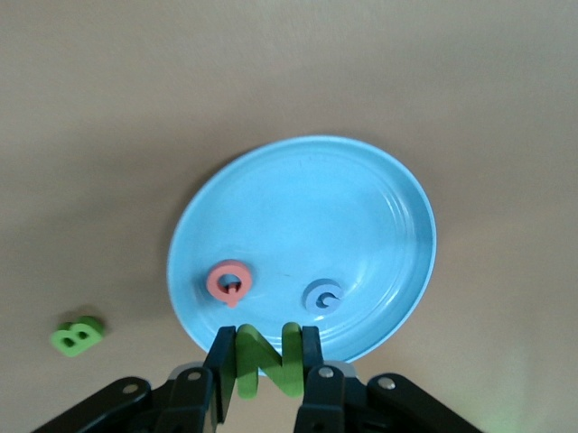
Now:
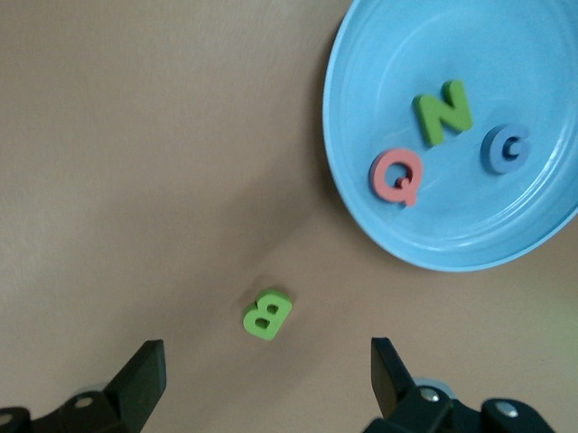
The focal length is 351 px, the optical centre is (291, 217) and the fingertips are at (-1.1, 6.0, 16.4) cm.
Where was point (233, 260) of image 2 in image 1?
[67, 284]
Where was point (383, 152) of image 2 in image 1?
[225, 262]
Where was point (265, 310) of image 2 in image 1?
[75, 334]
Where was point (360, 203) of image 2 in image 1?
[190, 291]
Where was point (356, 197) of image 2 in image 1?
[185, 287]
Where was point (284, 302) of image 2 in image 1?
[95, 334]
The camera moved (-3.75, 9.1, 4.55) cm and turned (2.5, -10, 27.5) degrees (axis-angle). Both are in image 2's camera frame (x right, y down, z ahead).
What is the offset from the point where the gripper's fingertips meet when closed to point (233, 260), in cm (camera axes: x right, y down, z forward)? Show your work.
Match in image 1: (67, 284)
Lens distortion: small
Without the rotation = (67, 284) rotated by (-2.5, 10, -27.5) degrees = (195, 370)
Parallax in y = 370 - 260 = 110 px
Pixels from centre = 370 - 217 = 153 px
Depth = (focal length * move down - pixels from centre * move ahead) / parallax = (351 * 9.1 - 153 * 4.55) / 110 = (3194.1 - 696.15) / 110 = 2497.95 / 110 = 22.7 cm
Right of the camera = (x - centre x) * depth / focal length = (233 - 291) * 22.7 / 351 = -3.8 cm
Down from the camera = (y - centre y) * depth / focal length = (260 - 217) * 22.7 / 351 = 2.8 cm
Offset = (right, down, depth) - fingertips = (-3.8, 2.8, 22.7) - (-1.1, 6.0, 16.4) = (-2.7, -3.2, 6.3) cm
Between the fingers? no
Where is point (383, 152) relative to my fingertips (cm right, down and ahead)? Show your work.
Match in image 1: (225, 262)
Lens distortion: small
Without the rotation = (225, 262) rotated by (-2.5, 10, -27.5) degrees = (316, 287)
Parallax in y = 287 - 152 = 135 px
Pixels from centre = 287 - 217 = 70 px
Depth = (focal length * move down - pixels from centre * move ahead) / parallax = (351 * 9.1 - 70 * 4.55) / 135 = (3194.1 - 318.5) / 135 = 2875.6 / 135 = 21.3 cm
Right of the camera = (x - centre x) * depth / focal length = (383 - 291) * 21.3 / 351 = 5.6 cm
Down from the camera = (y - centre y) * depth / focal length = (152 - 217) * 21.3 / 351 = -3.9 cm
Offset = (right, down, depth) - fingertips = (5.6, -3.9, 21.3) - (-1.1, 6.0, 16.4) = (6.7, -9.9, 4.9) cm
Between the fingers? no
